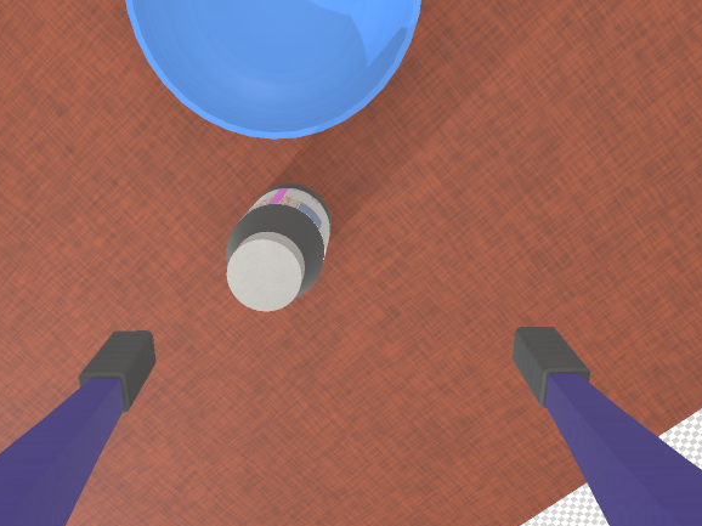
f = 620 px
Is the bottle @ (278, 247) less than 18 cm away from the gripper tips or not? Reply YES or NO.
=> YES
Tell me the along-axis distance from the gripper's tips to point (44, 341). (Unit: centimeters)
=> Point (44, 341) is 21.5 cm ahead.
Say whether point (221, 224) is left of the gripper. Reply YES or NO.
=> YES
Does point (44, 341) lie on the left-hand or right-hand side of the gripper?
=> I'm going with left.
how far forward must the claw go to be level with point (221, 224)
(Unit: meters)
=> It's 0.211 m.
